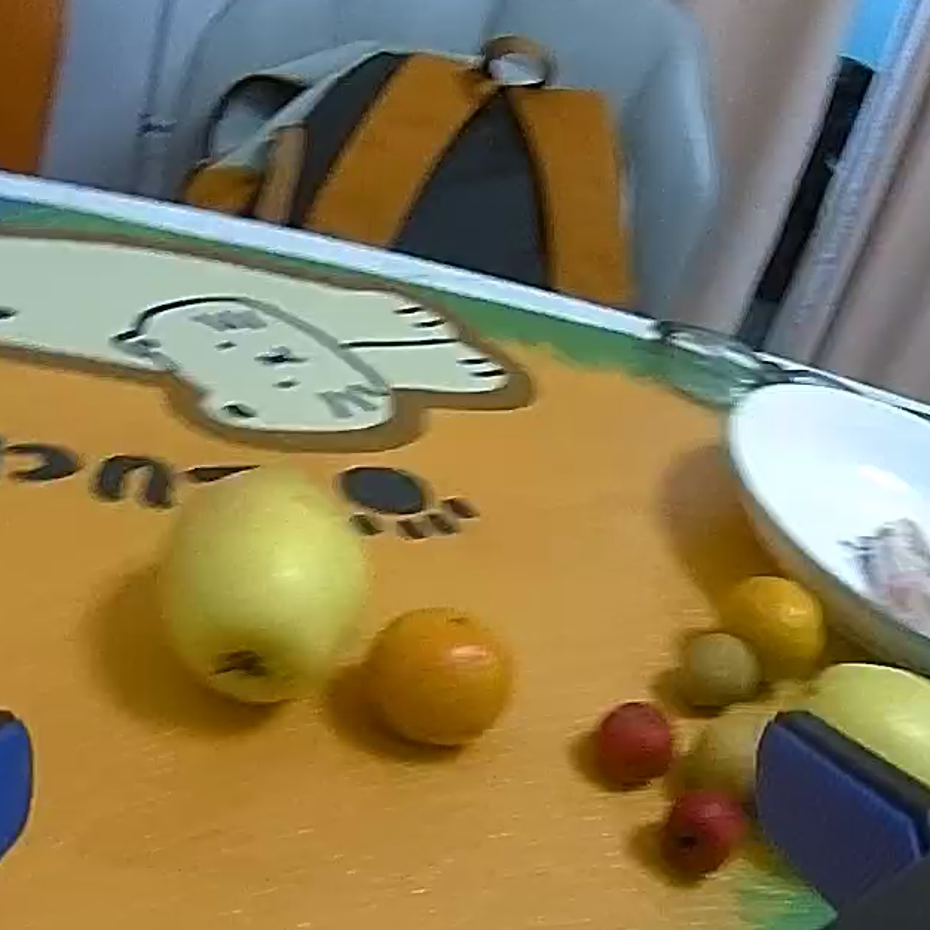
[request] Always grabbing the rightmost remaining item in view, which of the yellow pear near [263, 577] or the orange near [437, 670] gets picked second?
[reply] the yellow pear
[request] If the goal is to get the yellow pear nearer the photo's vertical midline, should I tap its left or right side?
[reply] left
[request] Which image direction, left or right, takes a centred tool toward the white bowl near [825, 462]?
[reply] right
